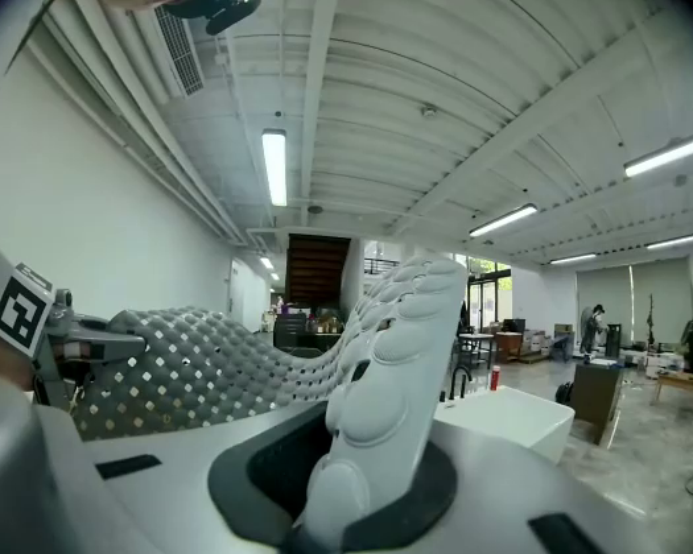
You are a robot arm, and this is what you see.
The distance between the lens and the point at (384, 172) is 7.3 feet.
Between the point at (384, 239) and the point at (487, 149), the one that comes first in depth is the point at (487, 149).
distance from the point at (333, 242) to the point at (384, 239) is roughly 3.4 feet
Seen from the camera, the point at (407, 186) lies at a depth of 8.1 feet.
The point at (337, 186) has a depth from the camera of 8.4 feet.
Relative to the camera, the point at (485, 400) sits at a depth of 3.8 feet.
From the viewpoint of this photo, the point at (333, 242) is 13.2 feet away.
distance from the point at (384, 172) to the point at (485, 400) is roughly 8.1 feet
